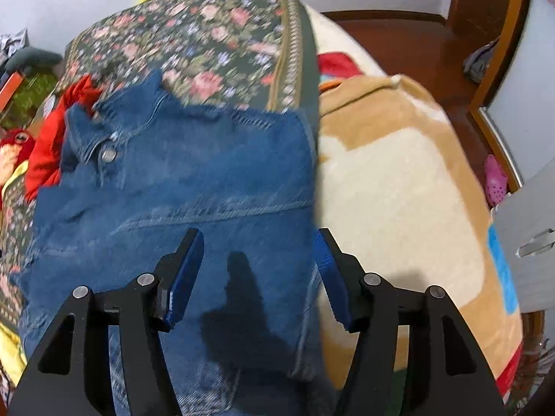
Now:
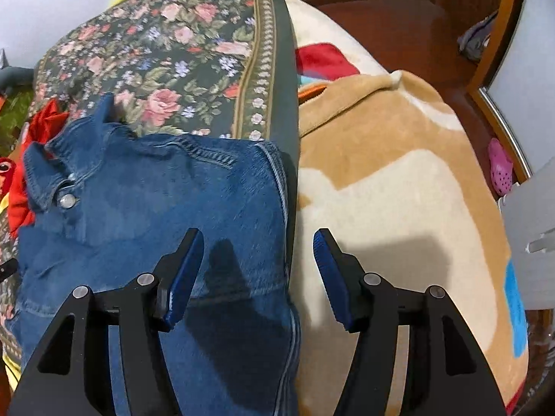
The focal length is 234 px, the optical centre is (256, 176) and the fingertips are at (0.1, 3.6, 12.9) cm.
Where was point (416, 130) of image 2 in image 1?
[410, 116]
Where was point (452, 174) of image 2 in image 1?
[437, 148]
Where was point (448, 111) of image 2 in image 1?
[437, 109]
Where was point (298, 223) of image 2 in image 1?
[318, 172]
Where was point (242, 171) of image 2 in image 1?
[279, 134]
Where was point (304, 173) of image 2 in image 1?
[323, 140]
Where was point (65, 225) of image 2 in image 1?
[101, 178]
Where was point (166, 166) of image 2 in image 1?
[213, 128]
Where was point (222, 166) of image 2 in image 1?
[262, 129]
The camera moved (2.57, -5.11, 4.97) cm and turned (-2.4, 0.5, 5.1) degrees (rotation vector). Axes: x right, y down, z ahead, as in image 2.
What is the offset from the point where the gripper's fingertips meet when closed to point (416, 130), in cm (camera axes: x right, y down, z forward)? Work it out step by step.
Same point in image 1: (410, 116)
Lens distortion: too large to triangulate
Depth ≈ 16.1 cm
Right of the camera ≈ 13.6 cm
Down from the camera ≈ -3.9 cm
Offset = (right, down, depth) - fingertips = (13.6, -3.9, 16.1) - (0.1, 3.6, 12.9) = (13.5, -7.5, 3.2) cm
Between the fingers? no
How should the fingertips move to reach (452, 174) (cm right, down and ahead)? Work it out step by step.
Same point in image 1: (437, 148)
Lens distortion: too large to triangulate
Depth ≈ 13.7 cm
Right of the camera ≈ 15.6 cm
Down from the camera ≈ -0.2 cm
Offset = (right, down, depth) - fingertips = (15.6, -0.2, 13.7) - (0.1, 3.6, 12.9) = (15.5, -3.8, 0.8) cm
Between the fingers? no
